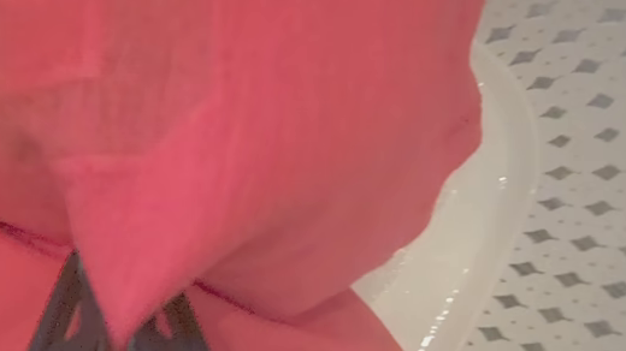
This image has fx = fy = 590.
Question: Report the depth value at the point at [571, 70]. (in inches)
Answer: Somewhere near 7.5 inches.

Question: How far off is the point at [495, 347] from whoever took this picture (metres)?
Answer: Around 0.217 metres.

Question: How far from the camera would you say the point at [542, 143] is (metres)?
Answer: Depth: 0.216 metres.

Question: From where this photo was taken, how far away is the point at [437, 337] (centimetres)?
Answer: Roughly 23.3 centimetres from the viewpoint.

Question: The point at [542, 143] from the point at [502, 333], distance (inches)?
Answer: It's about 2.5 inches.

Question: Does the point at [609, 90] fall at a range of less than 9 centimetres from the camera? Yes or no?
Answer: no

